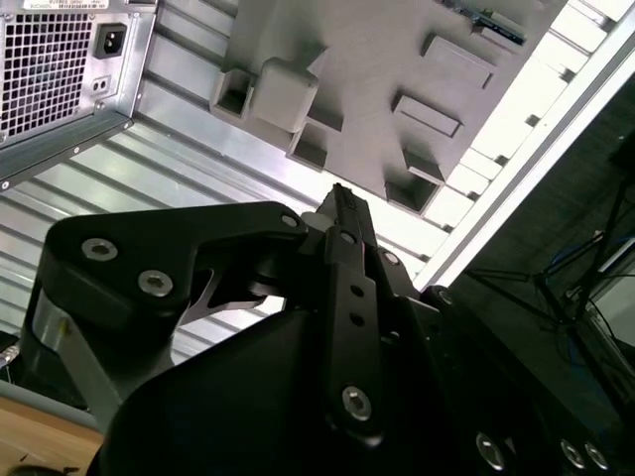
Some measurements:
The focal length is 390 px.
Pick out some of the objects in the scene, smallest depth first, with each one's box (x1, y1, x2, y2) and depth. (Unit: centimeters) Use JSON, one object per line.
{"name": "metal power supply unit", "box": [0, 0, 157, 191], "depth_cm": 26.5}
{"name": "black tripod", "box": [465, 177, 635, 421], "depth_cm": 111.0}

